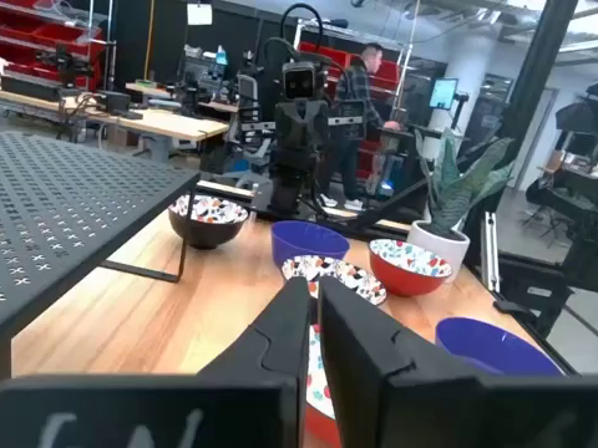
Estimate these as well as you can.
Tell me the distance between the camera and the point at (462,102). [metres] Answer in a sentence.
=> The range from the camera to the point at (462,102) is 3.61m.
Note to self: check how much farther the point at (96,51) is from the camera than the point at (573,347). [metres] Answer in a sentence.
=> Subtracting the depth of the point at (573,347) from that of the point at (96,51) gives 1.16m.
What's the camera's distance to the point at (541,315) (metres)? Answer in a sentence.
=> The depth of the point at (541,315) is 0.82m.
